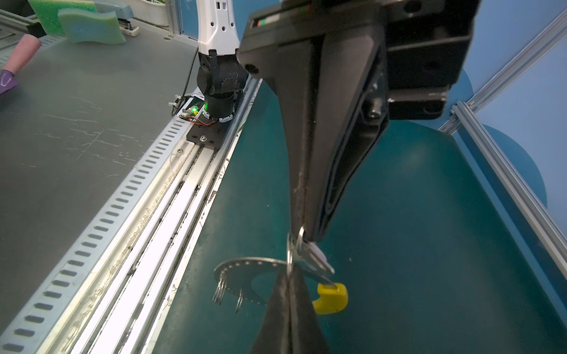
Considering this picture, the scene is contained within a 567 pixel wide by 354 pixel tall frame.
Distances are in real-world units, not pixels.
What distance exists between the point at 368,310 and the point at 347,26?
36.7cm

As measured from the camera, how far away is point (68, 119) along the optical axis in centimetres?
36.2

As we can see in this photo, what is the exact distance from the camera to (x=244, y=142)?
1.462ft

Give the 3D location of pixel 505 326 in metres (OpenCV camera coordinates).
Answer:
(0.383, 0.272, 0.348)

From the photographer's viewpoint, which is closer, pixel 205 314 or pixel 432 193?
pixel 205 314

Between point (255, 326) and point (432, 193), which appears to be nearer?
point (255, 326)

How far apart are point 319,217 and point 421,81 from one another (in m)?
0.079

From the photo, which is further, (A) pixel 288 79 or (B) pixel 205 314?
(B) pixel 205 314

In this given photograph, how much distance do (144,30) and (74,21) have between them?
6.48 inches

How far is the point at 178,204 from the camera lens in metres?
0.329

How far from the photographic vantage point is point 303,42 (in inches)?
3.33

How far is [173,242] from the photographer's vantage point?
29.5cm

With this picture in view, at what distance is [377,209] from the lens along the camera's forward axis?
0.429 m

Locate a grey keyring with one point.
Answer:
(241, 271)

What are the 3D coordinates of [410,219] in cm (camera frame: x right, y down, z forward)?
(27.6, 12.0, 43.7)

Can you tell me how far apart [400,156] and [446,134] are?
0.298 meters

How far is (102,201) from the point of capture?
0.299m

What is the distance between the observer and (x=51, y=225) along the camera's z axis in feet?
0.877
